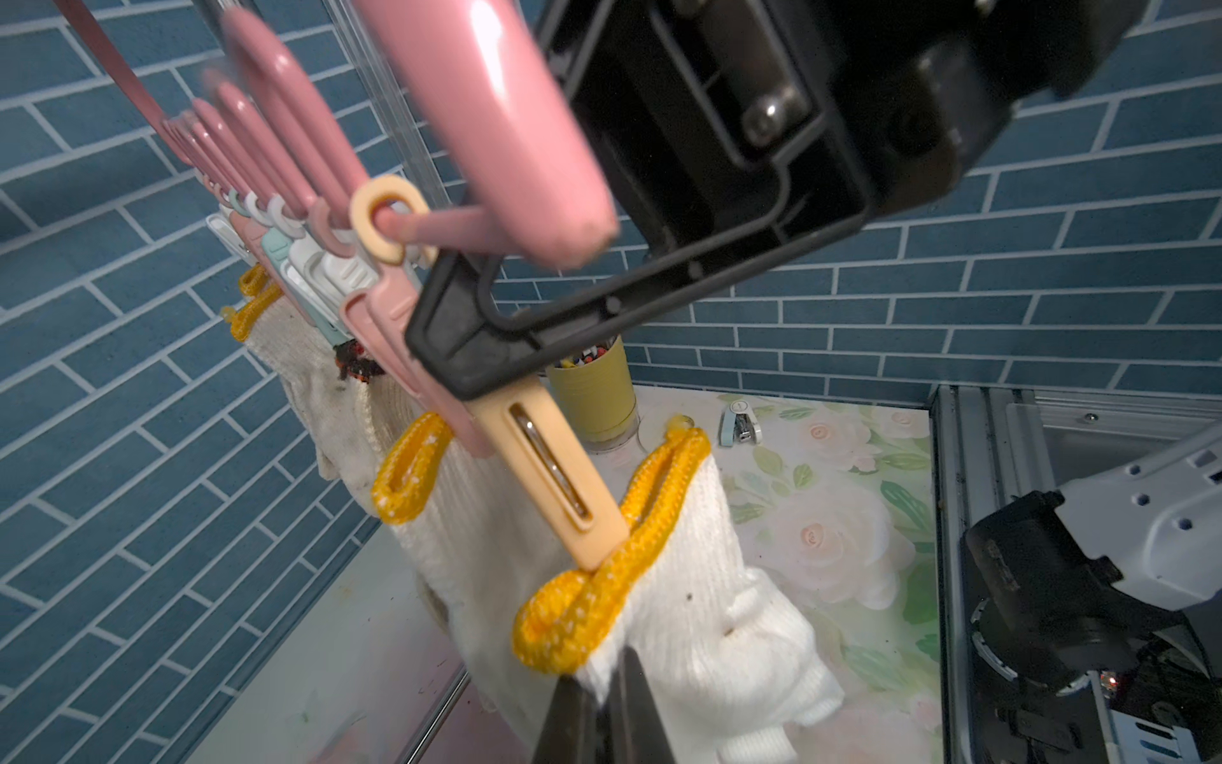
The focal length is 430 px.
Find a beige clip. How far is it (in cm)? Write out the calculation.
Location: (519, 417)
Endpoints: (526, 490), (583, 450)
Apparent size = sqrt((583 - 526)^2 + (490 - 450)^2) = 70 px
Real size ≈ 1.3 cm
Depth = focal length * real size / apparent size = 430 * 1.3 / 70 = 8.0 cm
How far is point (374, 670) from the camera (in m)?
0.495
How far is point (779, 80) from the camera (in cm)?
6.3
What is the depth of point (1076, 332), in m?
0.461
